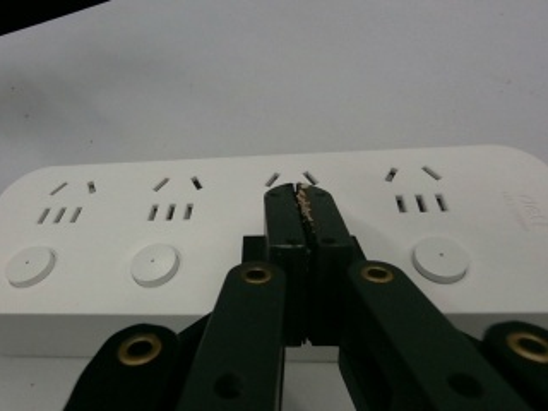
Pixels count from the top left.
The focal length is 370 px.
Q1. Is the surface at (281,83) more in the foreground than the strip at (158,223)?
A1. no

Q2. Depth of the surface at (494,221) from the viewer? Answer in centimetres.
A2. 11.2

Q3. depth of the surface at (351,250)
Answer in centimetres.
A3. 7.5

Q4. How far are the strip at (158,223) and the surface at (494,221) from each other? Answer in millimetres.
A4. 104

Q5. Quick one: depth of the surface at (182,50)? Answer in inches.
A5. 11.8

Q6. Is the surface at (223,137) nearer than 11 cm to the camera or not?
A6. no

